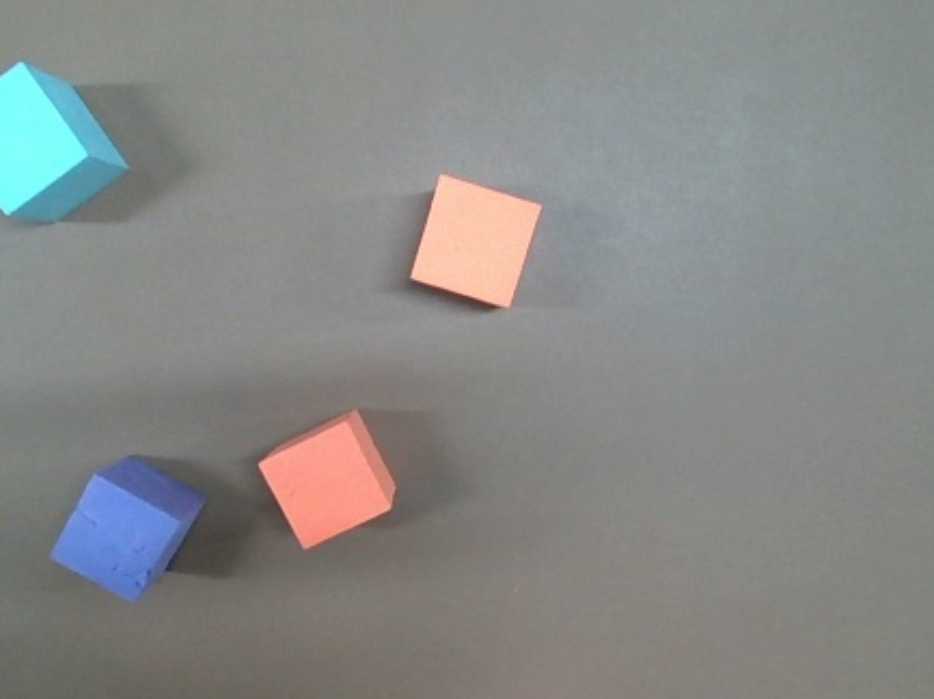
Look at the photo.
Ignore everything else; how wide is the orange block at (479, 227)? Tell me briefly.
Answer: roughly 0.057 m
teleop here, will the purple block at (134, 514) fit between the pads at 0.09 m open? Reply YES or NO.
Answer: YES
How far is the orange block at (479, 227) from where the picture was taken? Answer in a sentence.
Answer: That's 0.463 m.
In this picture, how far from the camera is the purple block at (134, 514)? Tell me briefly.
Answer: Maybe 0.500 m.
